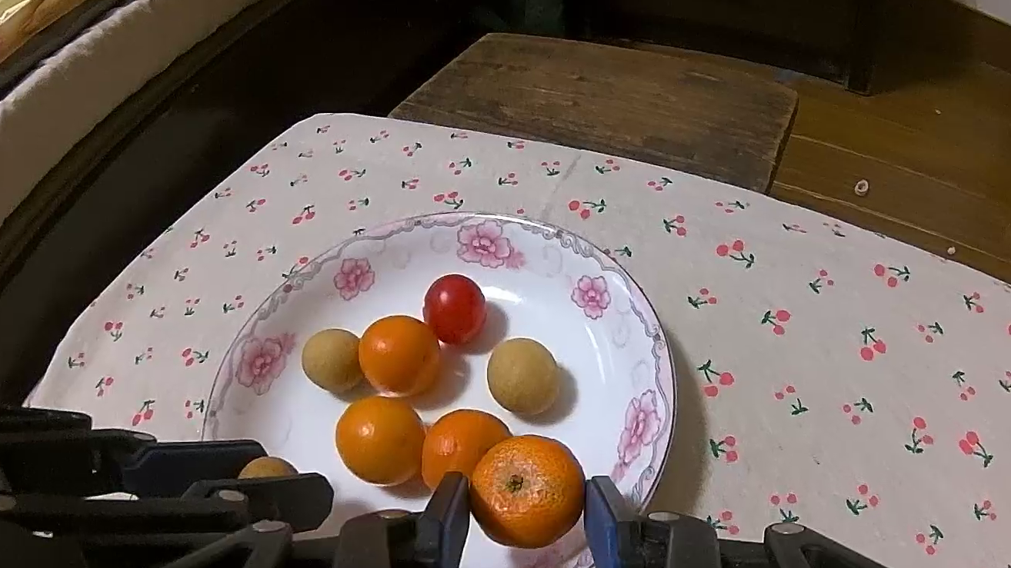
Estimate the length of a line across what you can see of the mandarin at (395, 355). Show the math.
True span ~ 3.2 cm
Edges: (359, 355), (439, 355)
Span in pixels = 439 - 359 = 80 px
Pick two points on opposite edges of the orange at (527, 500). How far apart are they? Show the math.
True span ~ 2.9 cm
Edges: (527, 435), (527, 547)
Span in pixels = 547 - 435 = 112 px
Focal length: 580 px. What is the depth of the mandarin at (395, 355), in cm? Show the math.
Distance = focal length * true span / span in pixels = 580 * 3.2 / 80 = 23.2 cm
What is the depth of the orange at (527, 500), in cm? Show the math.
Distance = focal length * true span / span in pixels = 580 * 2.9 / 112 = 15.0 cm
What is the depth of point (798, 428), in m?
0.210
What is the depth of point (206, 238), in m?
0.328
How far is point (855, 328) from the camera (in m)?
0.229
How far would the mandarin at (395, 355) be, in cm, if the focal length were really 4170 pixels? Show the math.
Distance = focal length * true span / span in pixels = 4170 * 3.2 / 80 = 166.8 cm
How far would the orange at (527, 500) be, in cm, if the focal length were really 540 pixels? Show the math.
Distance = focal length * true span / span in pixels = 540 * 2.9 / 112 = 14.0 cm
